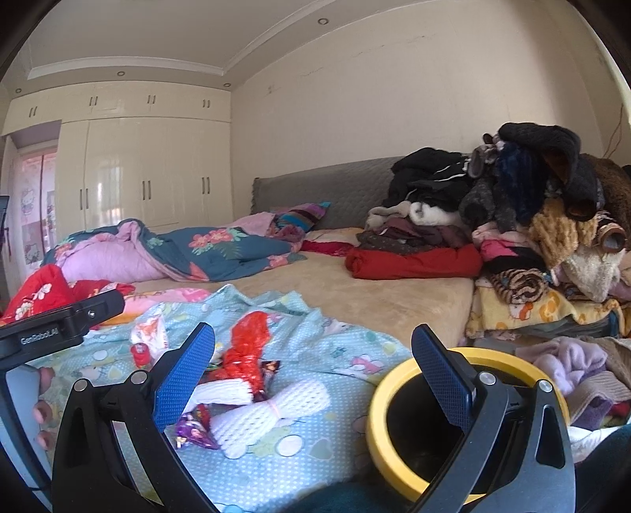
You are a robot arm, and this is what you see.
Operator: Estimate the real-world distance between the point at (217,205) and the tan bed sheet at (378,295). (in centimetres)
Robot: 283 centimetres
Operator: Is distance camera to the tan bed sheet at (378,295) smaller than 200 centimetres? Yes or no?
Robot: yes
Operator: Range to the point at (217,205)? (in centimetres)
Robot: 297 centimetres
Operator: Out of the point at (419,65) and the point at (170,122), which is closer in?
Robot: the point at (419,65)
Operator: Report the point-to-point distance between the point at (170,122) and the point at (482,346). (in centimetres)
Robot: 349 centimetres
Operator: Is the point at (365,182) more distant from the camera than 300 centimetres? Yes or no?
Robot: no
